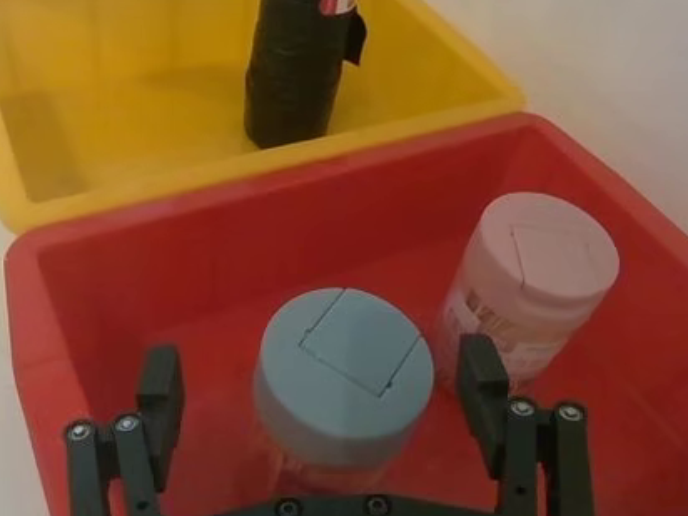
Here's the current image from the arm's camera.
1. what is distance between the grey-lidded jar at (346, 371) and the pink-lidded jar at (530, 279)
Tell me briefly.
roughly 7.5 cm
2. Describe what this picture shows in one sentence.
A black gripper is positioned over a red bin holding two jars with flip-top lids, next to a yellow bin with a dark roll-like object in it.
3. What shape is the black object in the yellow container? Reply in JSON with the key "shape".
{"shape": "cylinder"}
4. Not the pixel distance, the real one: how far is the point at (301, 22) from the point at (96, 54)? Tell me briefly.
Roughly 13.4 cm in a straight line.
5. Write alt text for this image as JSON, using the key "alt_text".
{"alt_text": "Gripper fingers around a jar with a blue-grey lid in a red bin, with a pink-lidded jar nearby and a yellow bin behind"}
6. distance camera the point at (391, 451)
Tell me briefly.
About 18.5 cm.
